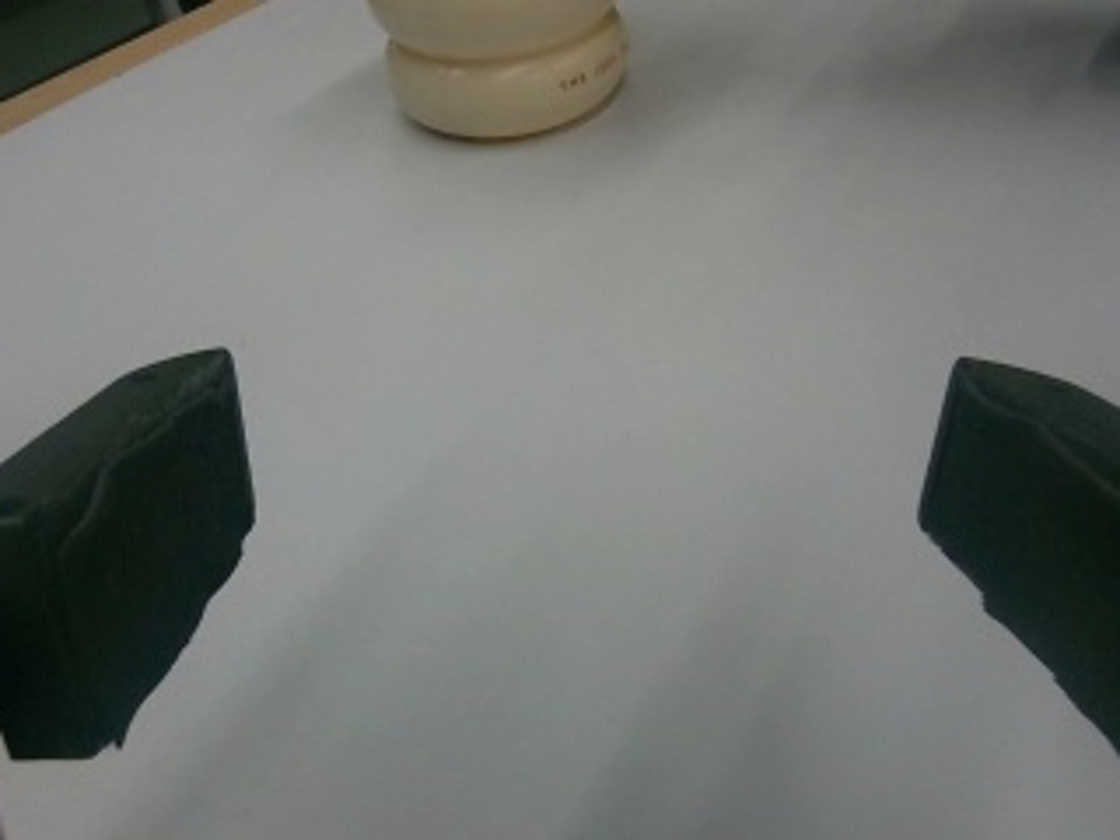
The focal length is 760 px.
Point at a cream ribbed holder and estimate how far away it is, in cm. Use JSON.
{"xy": [502, 64], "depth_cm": 28.6}
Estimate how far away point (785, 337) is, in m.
0.220
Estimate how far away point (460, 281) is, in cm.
25.5
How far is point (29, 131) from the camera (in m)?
0.376
